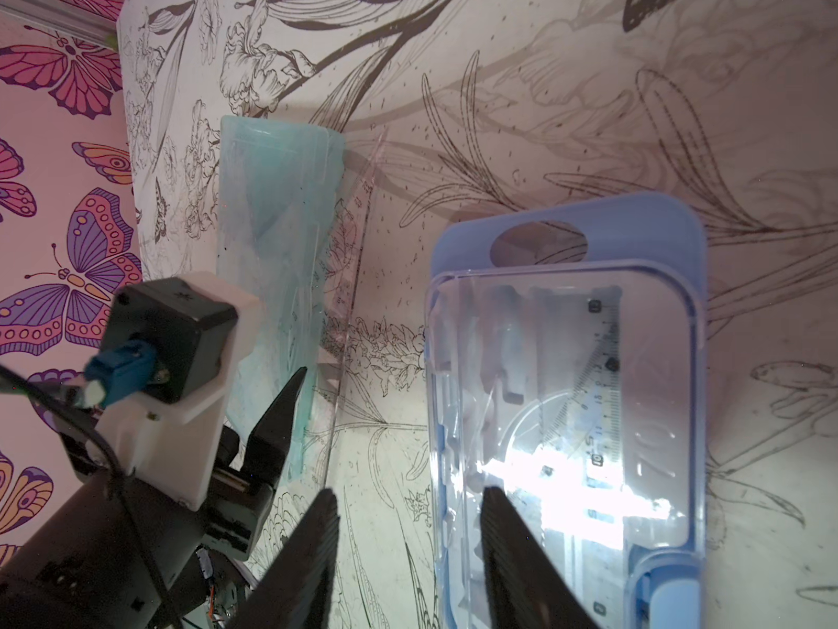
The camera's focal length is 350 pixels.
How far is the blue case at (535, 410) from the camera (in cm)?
13.6
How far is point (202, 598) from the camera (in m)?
0.446
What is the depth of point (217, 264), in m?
0.378
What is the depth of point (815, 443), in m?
0.103
